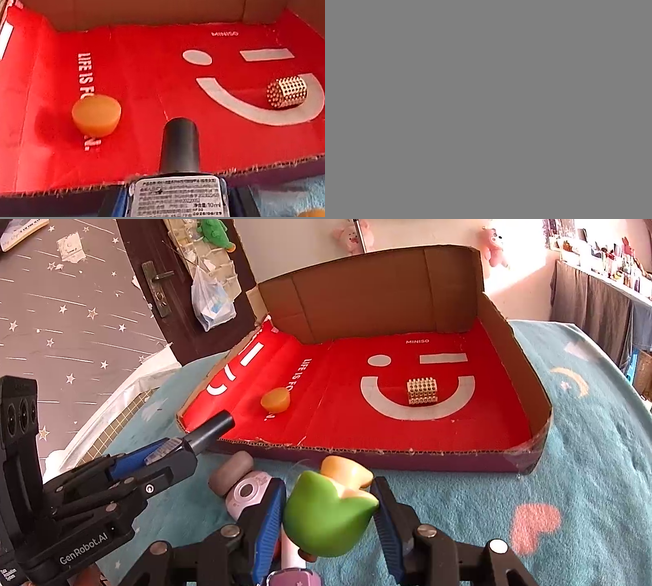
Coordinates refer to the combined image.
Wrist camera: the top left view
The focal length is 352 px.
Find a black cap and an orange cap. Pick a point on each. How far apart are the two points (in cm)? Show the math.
Black cap: pixel (180, 144), depth ≈ 14.0 cm
Orange cap: pixel (96, 113), depth ≈ 26.0 cm
Offset in the image plane ≈ 6.2 cm
Depth offset = 26.0 − 14.0 = 12.0 cm
Total distance = √(offset in the image plane² + depth offset²) = √(6.2² + 12.0²) = 13.5 cm
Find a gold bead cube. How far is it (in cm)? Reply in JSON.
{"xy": [286, 93], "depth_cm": 30.2}
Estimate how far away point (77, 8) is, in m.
0.38
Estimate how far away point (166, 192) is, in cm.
11.3
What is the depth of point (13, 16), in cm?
32.9
